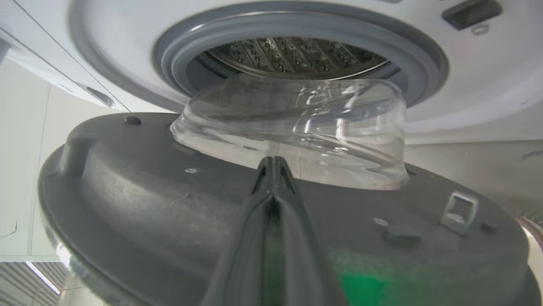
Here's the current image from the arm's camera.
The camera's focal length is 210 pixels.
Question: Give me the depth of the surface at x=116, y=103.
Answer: Around 14.0 inches

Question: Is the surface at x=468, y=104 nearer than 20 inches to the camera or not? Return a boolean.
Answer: True

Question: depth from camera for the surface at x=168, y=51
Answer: Around 7.6 inches

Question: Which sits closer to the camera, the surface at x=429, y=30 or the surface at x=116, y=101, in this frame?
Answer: The surface at x=429, y=30

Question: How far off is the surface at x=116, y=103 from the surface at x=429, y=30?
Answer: Around 17.0 inches

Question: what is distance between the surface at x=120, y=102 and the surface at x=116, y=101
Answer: Around 0.3 inches

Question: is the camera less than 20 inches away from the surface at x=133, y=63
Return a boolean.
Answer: True

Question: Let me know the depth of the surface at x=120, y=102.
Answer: Around 13.6 inches

